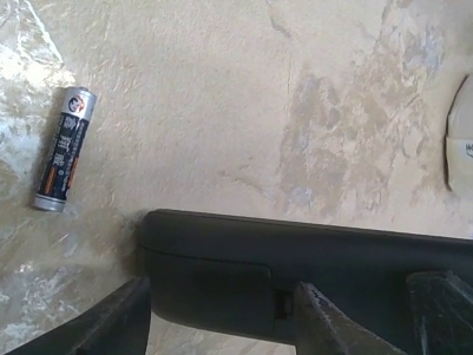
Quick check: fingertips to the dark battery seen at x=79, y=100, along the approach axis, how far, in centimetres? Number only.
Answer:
5.2
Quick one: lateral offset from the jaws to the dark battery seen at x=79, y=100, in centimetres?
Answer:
4.7 left
